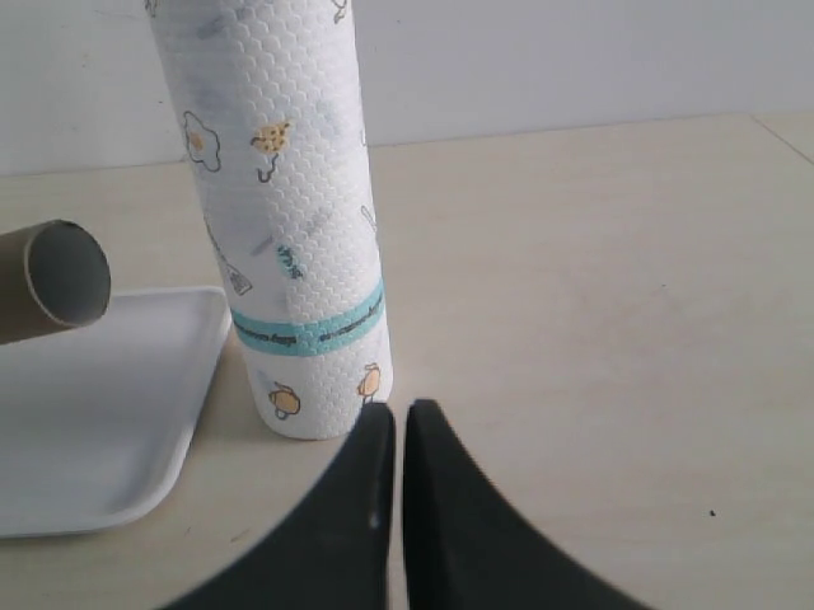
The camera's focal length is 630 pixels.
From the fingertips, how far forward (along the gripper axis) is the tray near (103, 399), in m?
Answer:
about 0.237 m
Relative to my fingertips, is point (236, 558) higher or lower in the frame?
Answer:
lower
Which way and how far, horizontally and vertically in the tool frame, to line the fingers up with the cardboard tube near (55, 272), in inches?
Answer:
left: 5.9 in and down: 0.8 in
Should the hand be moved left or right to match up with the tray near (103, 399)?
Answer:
left
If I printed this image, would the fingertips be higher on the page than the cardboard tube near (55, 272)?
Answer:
no
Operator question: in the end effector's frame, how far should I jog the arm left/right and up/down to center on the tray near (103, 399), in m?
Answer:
left: 0.181 m and down: 0.133 m
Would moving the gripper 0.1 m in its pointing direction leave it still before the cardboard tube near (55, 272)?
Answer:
yes
